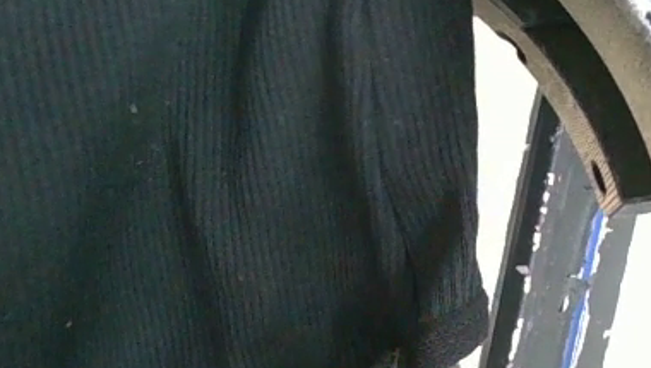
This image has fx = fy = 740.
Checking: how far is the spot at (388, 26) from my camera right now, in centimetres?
Looks like 13.8 cm.
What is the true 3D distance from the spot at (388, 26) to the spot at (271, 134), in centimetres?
That's roughly 2.9 cm.
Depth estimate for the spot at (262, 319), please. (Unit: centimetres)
Roughly 14.3 cm.
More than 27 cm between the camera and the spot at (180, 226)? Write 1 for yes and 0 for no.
0
